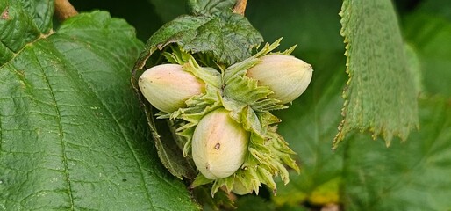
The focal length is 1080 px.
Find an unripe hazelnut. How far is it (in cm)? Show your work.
Pixel: (218, 145)
Edges: (217, 178), (221, 108)
Size in pixels = √((221 − 217)² + (178 − 108)²) = 70 px
Real size ≈ 1.8 cm
Distance = focal length × real size / size in pixels = 1080 × 1.8 / 70 = 27.8 cm
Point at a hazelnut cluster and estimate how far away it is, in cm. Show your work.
Pixel: (230, 113)
Edges: (151, 68), (298, 170)
Size in pixels = √((298 − 151)² + (170 − 68)²) = 179 px
Real size ≈ 4.7 cm
Distance = focal length × real size / size in pixels = 1080 × 4.7 / 179 = 28.4 cm
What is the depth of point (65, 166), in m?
0.29
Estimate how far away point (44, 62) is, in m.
0.31
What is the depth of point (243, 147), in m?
0.28
